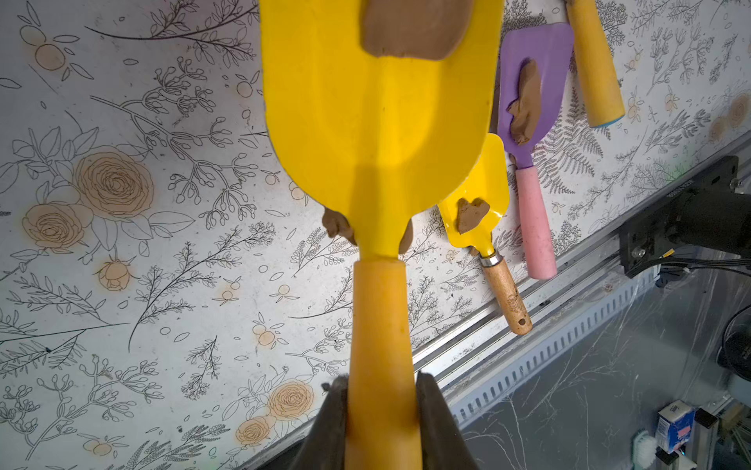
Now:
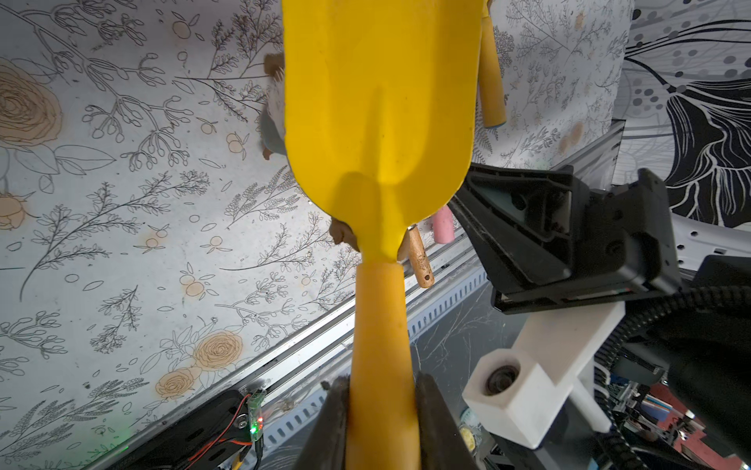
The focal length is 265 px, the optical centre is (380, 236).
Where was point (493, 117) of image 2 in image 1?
[603, 112]
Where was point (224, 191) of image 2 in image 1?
[289, 239]
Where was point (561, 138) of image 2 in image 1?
[712, 121]
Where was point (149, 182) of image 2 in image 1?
[223, 237]
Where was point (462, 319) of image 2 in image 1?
[573, 368]
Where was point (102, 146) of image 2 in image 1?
[184, 209]
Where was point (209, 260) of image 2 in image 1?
[278, 309]
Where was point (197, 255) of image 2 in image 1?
[267, 305]
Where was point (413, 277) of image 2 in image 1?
[502, 321]
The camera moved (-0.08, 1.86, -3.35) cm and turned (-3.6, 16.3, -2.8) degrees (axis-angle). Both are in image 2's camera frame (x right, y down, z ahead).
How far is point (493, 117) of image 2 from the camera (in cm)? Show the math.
In image 1: (603, 112)
Lens distortion: small, but non-square pixels can throw off triangulation
Depth by eye ≈ 30.6 cm
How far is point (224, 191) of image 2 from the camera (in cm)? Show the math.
In image 1: (289, 239)
Lens distortion: small
Without the rotation = (289, 239) rotated by (3.6, -16.3, 2.8) degrees = (193, 214)
Disparity in x = 193 − 224 = -31 px
Pixels from centre = 193 − 380 = -187 px
Depth = (focal length × move right − pixels from centre × move ahead) ÷ disparity = (265 × (-0.08) − (-187) × (-3.35)) ÷ (-31) = (-21.2 − 626.45) ÷ (-31) = -647.65 ÷ (-31) = 20.9 cm
